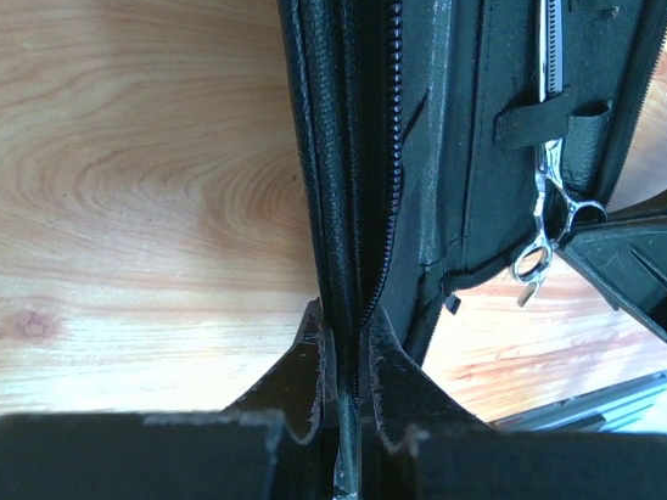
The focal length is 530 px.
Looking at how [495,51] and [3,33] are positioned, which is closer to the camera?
[3,33]

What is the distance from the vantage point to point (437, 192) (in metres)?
0.21

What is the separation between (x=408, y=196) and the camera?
183mm

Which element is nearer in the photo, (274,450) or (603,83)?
(274,450)

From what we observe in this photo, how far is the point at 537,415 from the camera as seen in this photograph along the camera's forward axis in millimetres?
460

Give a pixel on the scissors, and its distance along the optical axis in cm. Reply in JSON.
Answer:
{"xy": [553, 206], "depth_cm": 24.1}

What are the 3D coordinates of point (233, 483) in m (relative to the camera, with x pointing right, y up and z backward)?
(-0.006, -0.014, -0.032)

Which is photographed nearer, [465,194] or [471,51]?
[471,51]

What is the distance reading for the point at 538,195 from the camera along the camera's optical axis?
0.765ft

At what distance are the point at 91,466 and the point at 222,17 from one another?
129 mm

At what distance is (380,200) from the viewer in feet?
0.39

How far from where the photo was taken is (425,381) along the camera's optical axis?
9.0 centimetres

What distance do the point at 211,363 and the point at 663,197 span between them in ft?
0.81

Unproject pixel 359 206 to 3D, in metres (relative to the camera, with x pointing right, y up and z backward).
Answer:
(0.006, 0.010, -0.118)

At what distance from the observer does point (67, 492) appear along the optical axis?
0.03 meters

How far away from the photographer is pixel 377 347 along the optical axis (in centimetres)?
10.7

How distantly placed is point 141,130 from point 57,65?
0.03 meters

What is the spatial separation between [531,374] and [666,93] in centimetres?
22.0
